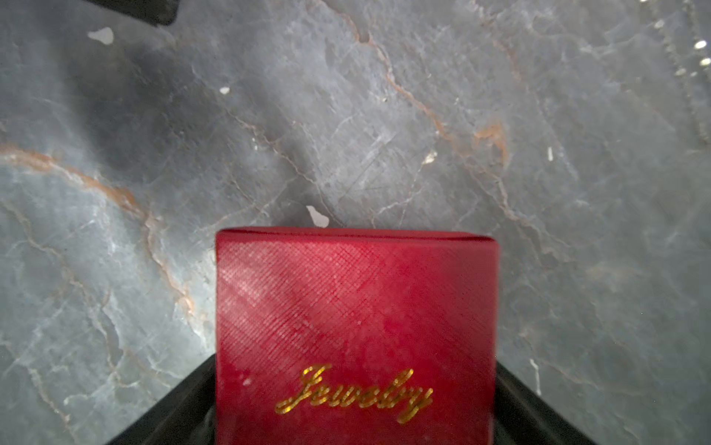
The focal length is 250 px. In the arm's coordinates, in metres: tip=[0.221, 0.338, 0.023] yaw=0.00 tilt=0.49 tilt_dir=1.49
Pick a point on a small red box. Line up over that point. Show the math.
Small red box: at (356, 317)
Going straight down, the gripper lands at: (349, 363)
Error right in the image ≈ 0.000 m
Error up in the image ≈ 0.024 m
Image right, in the arm's axes = (cos(yaw), sin(yaw)) = (cos(0.00), sin(0.00)) = (1.000, 0.000)
Image up, in the arm's axes = (-sin(yaw), cos(yaw)) = (0.000, 1.000)
Move = error right × image right + error up × image up = 0.000 × (1.000, 0.000) + 0.024 × (0.000, 1.000) = (0.000, 0.024) m
Goal = tip + move = (0.221, 0.338) + (0.000, 0.024) = (0.221, 0.362) m
Length of the move = √(0.000² + 0.024²) = 0.024 m
Lined up to begin with (within 0.02 m)? 0.024 ≥ 0.02, so no
